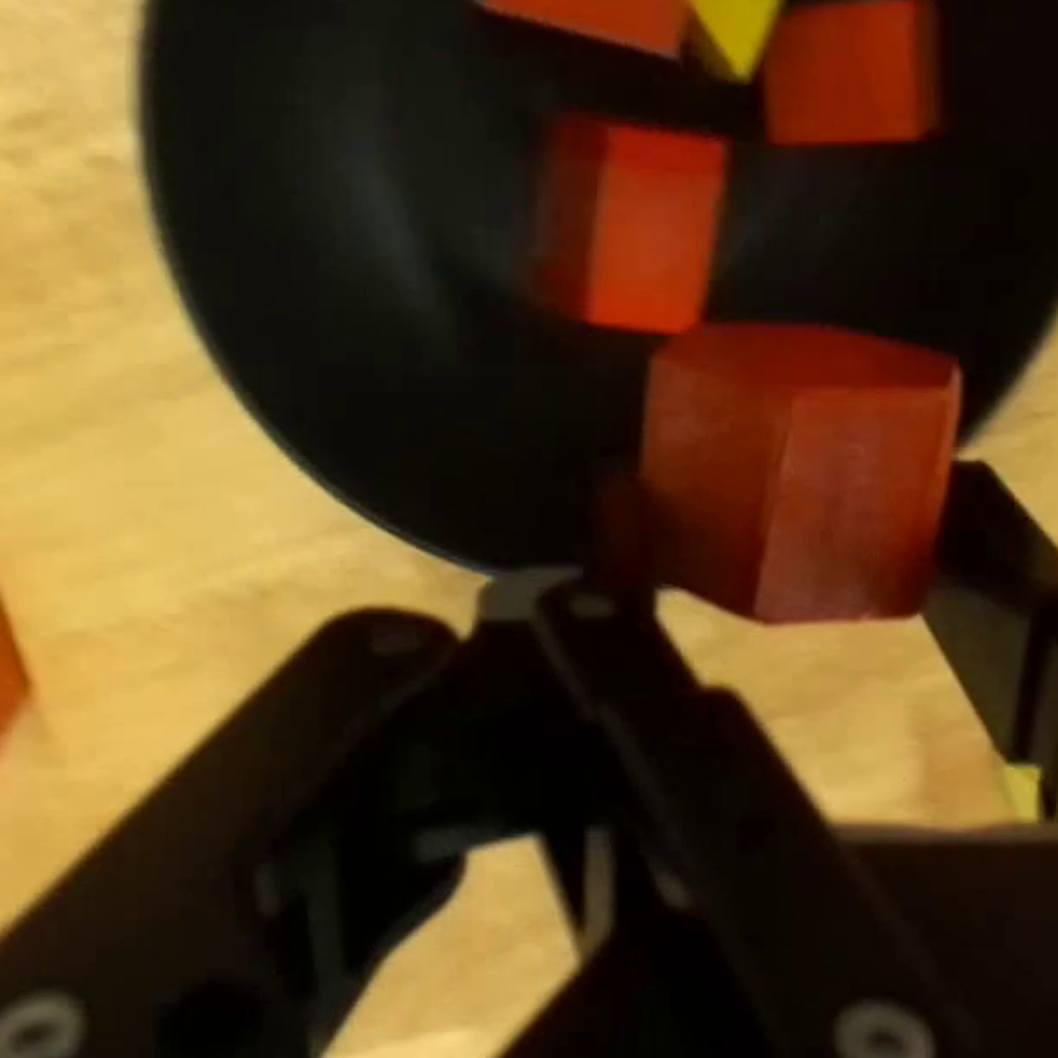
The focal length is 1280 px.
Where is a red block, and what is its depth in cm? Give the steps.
Pixel: (797, 453)
Opposite edges: (642, 456), (944, 492)
Size in pixels = √((944 - 642)² + (492 - 456)²) = 304 px
True size ≈ 3.6 cm
Depth = focal length · true size / size in pixels = 1280 · 3.6 / 304 = 15.2 cm
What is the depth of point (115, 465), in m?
0.303
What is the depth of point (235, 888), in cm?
8.7
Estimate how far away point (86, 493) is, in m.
0.304
